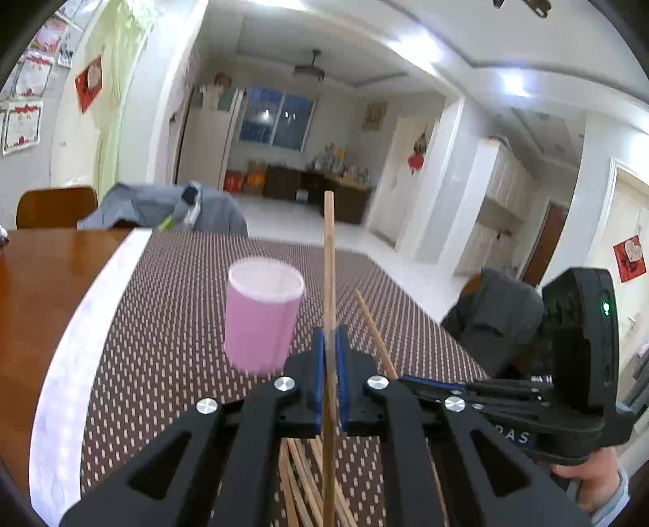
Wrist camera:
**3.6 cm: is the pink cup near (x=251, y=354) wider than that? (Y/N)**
Y

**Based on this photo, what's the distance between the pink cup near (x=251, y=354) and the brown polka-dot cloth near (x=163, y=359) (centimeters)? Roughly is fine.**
Approx. 10 cm

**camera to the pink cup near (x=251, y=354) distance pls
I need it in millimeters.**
Approx. 235 mm

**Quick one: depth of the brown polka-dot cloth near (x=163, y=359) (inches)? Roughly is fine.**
Approx. 8 in

